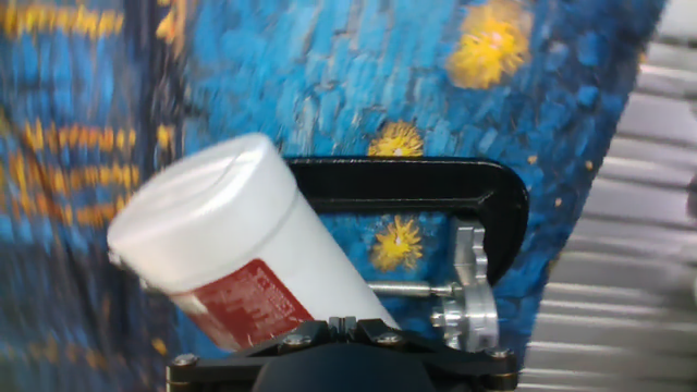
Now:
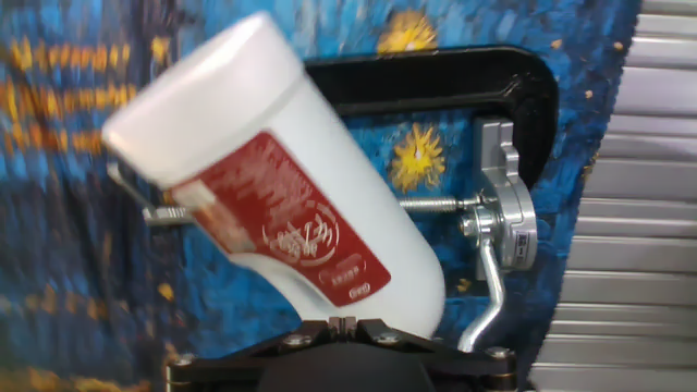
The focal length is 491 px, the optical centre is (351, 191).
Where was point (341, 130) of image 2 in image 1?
[326, 245]
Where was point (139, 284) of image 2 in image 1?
[133, 336]
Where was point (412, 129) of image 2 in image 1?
[394, 220]
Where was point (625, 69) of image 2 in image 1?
[593, 184]
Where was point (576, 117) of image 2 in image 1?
[545, 219]
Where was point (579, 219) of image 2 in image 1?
[544, 303]
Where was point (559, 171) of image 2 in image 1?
[526, 262]
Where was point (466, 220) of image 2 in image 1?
[436, 313]
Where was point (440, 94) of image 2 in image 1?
[422, 196]
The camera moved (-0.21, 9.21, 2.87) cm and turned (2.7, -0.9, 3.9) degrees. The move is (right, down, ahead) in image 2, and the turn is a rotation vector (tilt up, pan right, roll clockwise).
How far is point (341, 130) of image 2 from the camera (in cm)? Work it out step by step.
Match in image 1: (326, 245)
Lens distortion: small
Corrected for the turn = (326, 245) rotated by (-2.7, 0.9, -3.9) degrees = (338, 270)
Disparity in y = 270 − 130 = 140 px
Pixels from centre = 270 − 191 = 79 px
Depth = (focal length × move down − pixels from centre × move ahead) / disparity = (491 × 9.21 − 79 × 2.87) / 140 = (4522.11 − 226.73) / 140 = 4295.38 / 140 = 30.7 cm
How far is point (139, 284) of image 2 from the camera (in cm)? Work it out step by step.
Match in image 1: (133, 336)
Lens distortion: small
Corrected for the turn = (133, 336) rotated by (-2.7, 0.9, -3.9) degrees = (150, 375)
Disparity in y = 375 − 284 = 91 px
Pixels from centre = 375 − 191 = 184 px
Depth = (focal length × move down − pixels from centre × move ahead) / disparity = (491 × 9.21 − 184 × 2.87) / 91 = (4522.11 − 528.08) / 91 = 3994.03 / 91 = 43.9 cm
